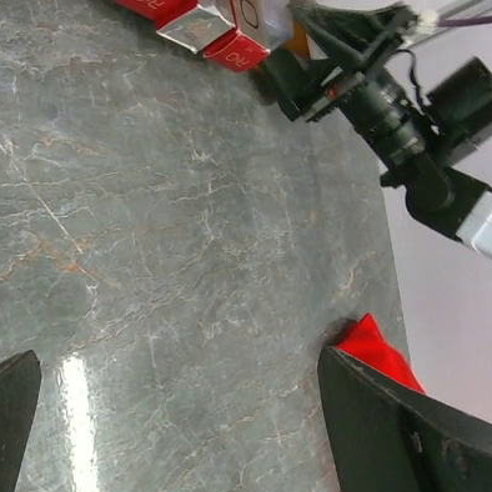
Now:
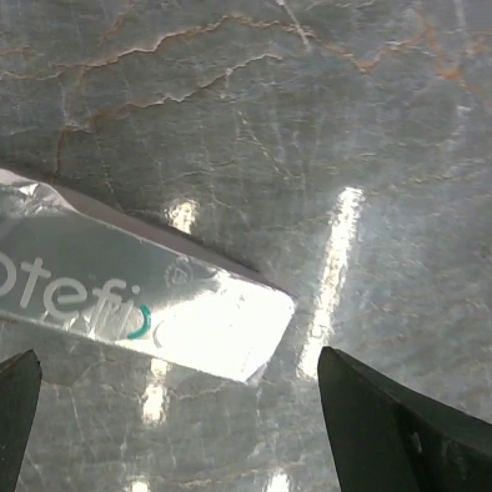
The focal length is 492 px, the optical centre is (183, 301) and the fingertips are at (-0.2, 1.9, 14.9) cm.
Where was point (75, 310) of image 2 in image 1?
out of view
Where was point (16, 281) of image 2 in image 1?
out of view
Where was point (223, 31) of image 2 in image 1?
out of view
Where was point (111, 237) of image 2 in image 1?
out of view
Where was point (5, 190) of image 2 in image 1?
out of view
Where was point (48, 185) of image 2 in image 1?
out of view
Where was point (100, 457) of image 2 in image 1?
out of view
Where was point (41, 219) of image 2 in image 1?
out of view
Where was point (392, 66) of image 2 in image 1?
[25, 271]
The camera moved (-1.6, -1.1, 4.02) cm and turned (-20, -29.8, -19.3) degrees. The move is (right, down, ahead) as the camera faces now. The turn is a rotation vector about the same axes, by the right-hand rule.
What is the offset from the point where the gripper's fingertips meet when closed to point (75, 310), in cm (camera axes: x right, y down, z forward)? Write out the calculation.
In image 1: out of view, so can't triangulate
Depth by eye ≈ 18.3 cm
Right of the camera = (x − centre x) × depth / focal length = (75 − 183) × 18.3 / 492 = -4.0 cm
Down from the camera = (y − centre y) × depth / focal length = (310 − 301) × 18.3 / 492 = 0.3 cm
Offset = (right, down, depth) − fingertips = (-4.0, 0.3, 18.3) − (-0.2, 1.9, 14.9) = (-3.8, -1.6, 3.4) cm
Between the fingers? no
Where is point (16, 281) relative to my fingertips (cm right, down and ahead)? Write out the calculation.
In image 1: out of view, so can't triangulate
Depth by eye ≈ 17.3 cm
Right of the camera = (x − centre x) × depth / focal length = (16 − 183) × 17.3 / 492 = -5.9 cm
Down from the camera = (y − centre y) × depth / focal length = (281 − 301) × 17.3 / 492 = -0.7 cm
Offset = (right, down, depth) − fingertips = (-5.9, -0.7, 17.3) − (-0.2, 1.9, 14.9) = (-5.7, -2.6, 2.4) cm
Between the fingers? no
